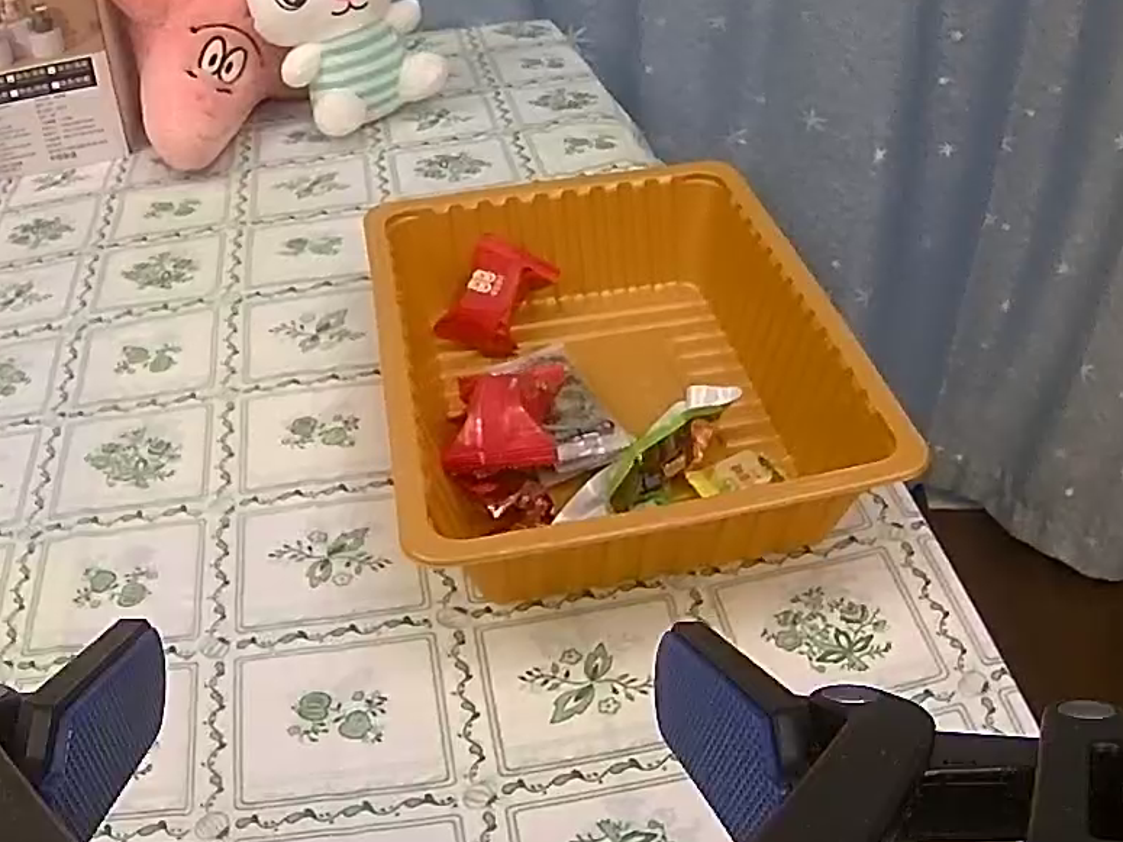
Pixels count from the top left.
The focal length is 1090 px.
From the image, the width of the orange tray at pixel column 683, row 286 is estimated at 21.5 centimetres.
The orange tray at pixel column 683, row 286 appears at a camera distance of 62.1 centimetres.
